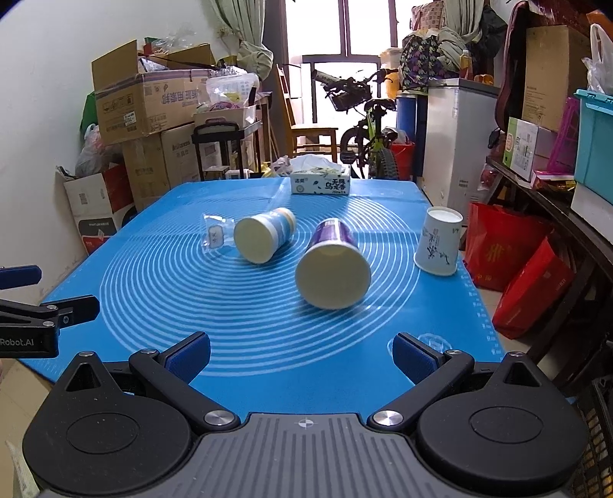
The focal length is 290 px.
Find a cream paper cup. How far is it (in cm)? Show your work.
Pixel: (333, 272)
Opposite edges: (296, 285), (359, 250)
Span in the image = √((359 − 296)² + (285 − 250)²) = 72 px
Actual span ≈ 7.7 cm
Distance from the camera = focal length × actual span / span in the image = 290 × 7.7 / 72 = 31.0 cm
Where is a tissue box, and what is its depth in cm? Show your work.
Pixel: (305, 182)
Opposite edges: (290, 179), (349, 179)
Span in the image = 349 − 290 = 59 px
Actual span ≈ 13.2 cm
Distance from the camera = focal length × actual span / span in the image = 290 × 13.2 / 59 = 64.9 cm
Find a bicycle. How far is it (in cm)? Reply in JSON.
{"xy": [345, 97], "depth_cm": 139.5}
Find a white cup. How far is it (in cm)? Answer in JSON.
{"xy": [435, 256], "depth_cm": 35.7}
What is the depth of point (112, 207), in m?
0.981
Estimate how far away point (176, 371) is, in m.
0.096
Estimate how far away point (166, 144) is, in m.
0.875
